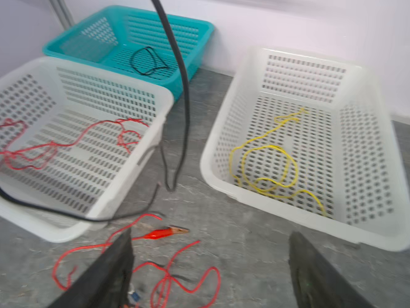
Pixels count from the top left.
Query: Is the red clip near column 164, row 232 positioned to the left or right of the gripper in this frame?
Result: left
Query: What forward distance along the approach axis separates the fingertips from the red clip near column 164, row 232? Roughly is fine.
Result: Around 0.16 meters forward.
